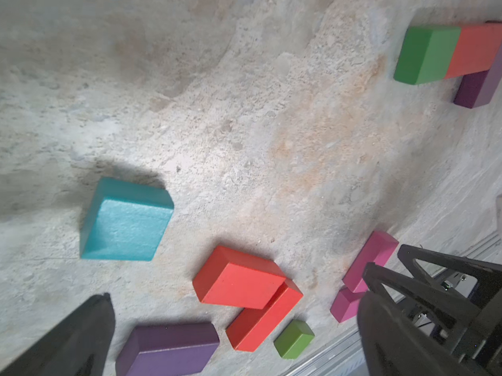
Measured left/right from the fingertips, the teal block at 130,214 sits 0.043 m to the left.
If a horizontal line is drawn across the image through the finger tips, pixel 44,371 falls below it.
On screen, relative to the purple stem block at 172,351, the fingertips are higher.
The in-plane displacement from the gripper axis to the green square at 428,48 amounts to 0.109 m to the right and 0.070 m up.
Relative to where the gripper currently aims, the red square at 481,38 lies 0.158 m to the right and 0.073 m up.
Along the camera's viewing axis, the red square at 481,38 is 0.172 m out.
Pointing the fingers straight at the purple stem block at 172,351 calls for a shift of 0.039 m to the left and 0.083 m down.
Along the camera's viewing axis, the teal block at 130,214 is 0.107 m out.
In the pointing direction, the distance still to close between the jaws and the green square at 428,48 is 0.098 m.
